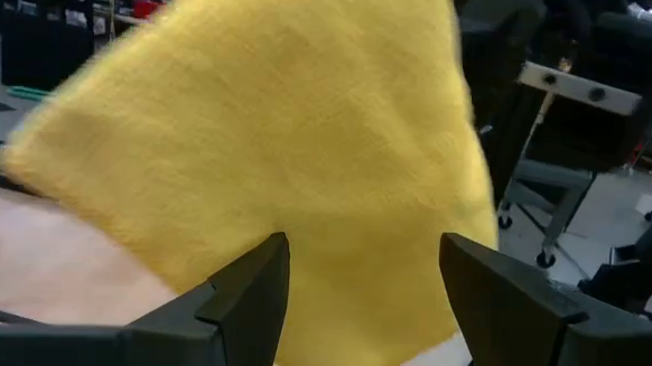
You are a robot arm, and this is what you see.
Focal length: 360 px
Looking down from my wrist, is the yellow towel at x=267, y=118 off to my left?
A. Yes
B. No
A
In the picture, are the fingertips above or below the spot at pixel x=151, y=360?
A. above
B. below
A
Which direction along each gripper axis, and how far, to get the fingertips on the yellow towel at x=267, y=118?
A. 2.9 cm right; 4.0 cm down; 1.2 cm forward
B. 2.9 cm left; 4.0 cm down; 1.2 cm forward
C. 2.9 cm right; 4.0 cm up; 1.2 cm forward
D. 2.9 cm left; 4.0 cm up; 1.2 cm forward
D
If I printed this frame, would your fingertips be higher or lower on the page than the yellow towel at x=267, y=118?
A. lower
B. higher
A
